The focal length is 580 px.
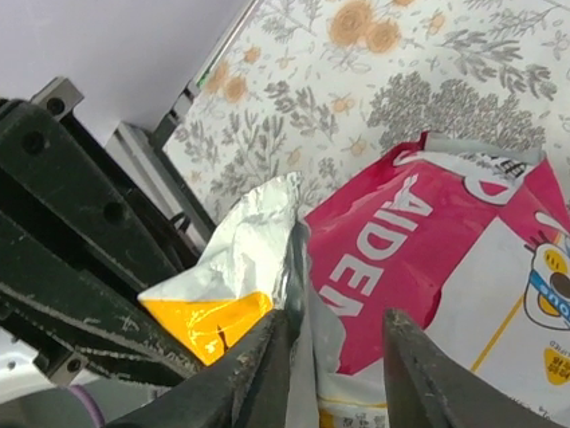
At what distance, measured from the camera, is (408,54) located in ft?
1.567

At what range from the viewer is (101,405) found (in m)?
0.615

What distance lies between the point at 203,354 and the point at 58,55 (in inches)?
21.50

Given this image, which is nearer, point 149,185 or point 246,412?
point 246,412

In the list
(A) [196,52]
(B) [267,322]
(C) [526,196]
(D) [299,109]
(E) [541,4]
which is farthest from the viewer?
(A) [196,52]

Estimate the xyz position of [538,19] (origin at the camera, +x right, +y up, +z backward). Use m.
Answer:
(0.184, 0.141, -0.412)

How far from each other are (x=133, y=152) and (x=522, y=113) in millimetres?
448

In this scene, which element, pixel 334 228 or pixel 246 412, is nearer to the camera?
pixel 246 412

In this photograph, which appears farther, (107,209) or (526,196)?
(526,196)

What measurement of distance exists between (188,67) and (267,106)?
19.7cm

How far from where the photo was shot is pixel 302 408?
6.14 inches

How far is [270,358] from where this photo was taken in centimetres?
11.1

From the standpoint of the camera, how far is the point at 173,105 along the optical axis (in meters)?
0.698

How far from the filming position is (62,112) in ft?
0.687

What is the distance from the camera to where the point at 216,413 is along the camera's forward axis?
8.1 cm

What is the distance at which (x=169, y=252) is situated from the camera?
239mm

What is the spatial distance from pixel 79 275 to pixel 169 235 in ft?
0.195

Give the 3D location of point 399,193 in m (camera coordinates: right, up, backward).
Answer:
(0.050, 0.009, -0.253)

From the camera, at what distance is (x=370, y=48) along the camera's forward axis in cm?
50.4

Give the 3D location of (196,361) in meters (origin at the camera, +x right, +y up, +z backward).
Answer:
(-0.029, -0.049, -0.193)

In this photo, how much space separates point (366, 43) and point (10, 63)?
366 mm

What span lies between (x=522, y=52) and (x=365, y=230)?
0.260 m

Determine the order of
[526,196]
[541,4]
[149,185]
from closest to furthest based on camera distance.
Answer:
[526,196], [541,4], [149,185]
